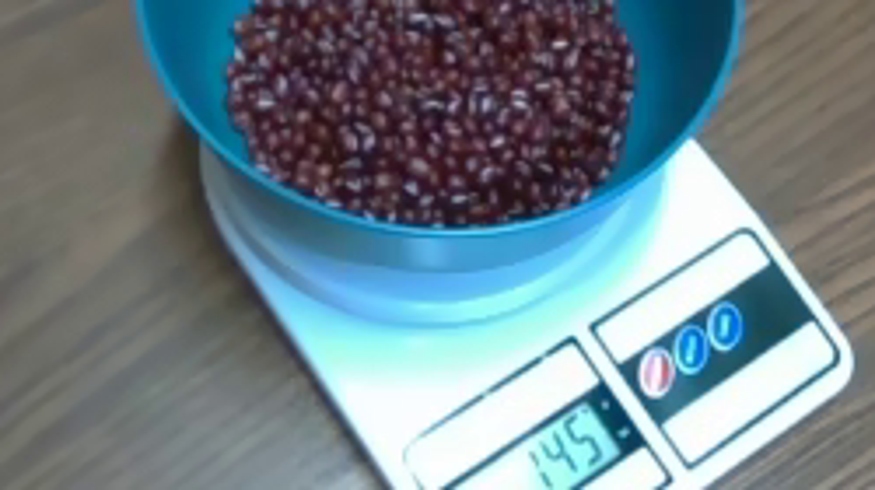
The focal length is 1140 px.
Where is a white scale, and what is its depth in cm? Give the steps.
Pixel: (558, 386)
Opposite edges: (336, 402), (706, 156)
Size in the image = sqrt((706 - 336)^2 + (402 - 156)^2) = 444 px
Actual size: about 14.9 cm
Distance from the camera = focal length * actual size / size in the image = 1140 * 14.9 / 444 = 38.3 cm
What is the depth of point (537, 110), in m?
0.35
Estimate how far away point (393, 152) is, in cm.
34.2
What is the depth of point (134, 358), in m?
0.37
